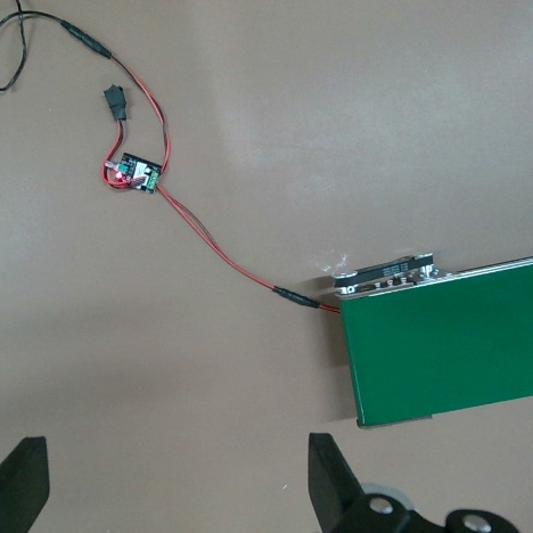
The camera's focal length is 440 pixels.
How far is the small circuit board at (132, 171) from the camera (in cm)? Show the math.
Actual size ≈ 5.0 cm
Opposite edges: (118, 166), (157, 180)
Size in pixels = √((157 - 118)² + (180 - 166)²) = 41 px
Depth = focal length · actual size / size in pixels = 440 · 5.0 / 41 = 53.7 cm
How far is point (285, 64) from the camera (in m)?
0.514
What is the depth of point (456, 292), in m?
0.476
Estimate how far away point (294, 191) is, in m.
0.533
